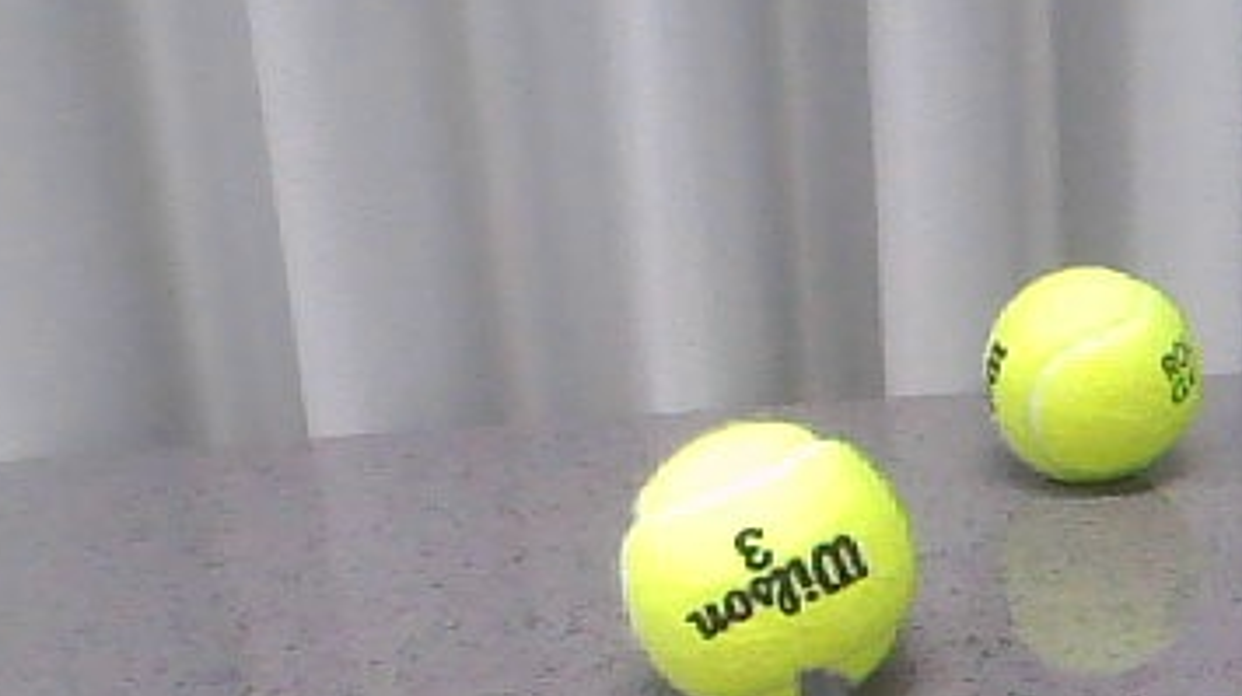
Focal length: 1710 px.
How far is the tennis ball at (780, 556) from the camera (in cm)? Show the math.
Physical size ~ 6.7 cm
Endpoints: (631, 624), (899, 503)
Apparent size = sqrt((899 - 631)**2 + (624 - 503)**2) = 294 px
Distance from the camera = focal length * physical size / apparent size = 1710 * 6.7 / 294 = 39.0 cm
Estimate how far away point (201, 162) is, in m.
0.67
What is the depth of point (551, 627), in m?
0.47
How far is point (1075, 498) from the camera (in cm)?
53.9
